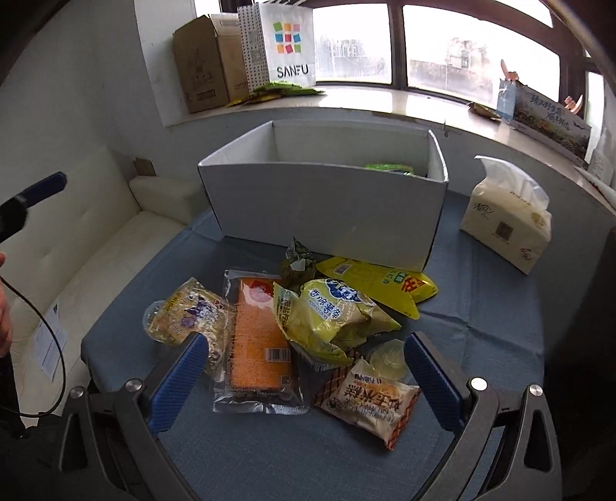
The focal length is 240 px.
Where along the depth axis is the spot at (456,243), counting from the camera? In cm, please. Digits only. 28.5
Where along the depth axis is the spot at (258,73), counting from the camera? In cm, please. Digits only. 61.2
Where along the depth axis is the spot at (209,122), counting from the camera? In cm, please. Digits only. 56.8
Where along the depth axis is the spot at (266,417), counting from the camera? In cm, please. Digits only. 17.6
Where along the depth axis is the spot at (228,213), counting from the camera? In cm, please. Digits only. 30.9
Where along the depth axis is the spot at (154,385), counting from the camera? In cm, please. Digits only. 6.4
